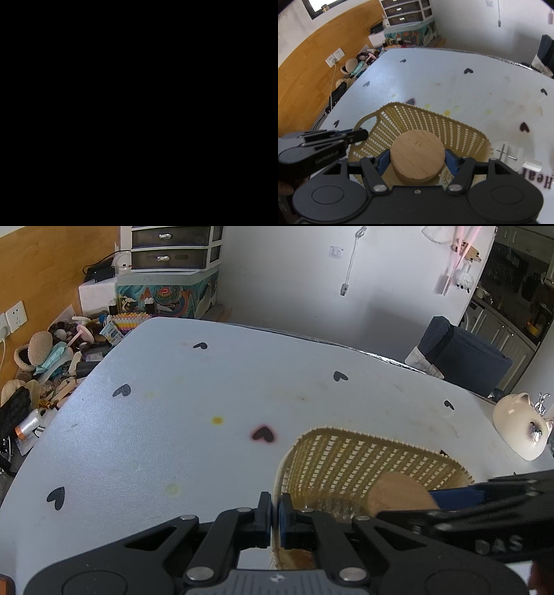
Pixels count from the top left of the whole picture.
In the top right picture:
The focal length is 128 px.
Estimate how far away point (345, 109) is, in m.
0.39
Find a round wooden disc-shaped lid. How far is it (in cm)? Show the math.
Location: (417, 153)
Endpoints: (390, 159), (445, 155)
Size in pixels = sqrt((445 - 390)**2 + (159 - 155)**2) = 55 px
Actual size ~ 5.4 cm
Distance = focal length * actual size / size in pixels = 128 * 5.4 / 55 = 12.6 cm
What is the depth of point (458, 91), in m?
0.31
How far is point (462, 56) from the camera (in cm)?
38.9
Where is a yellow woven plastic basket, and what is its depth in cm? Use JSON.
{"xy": [433, 124], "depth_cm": 19.7}
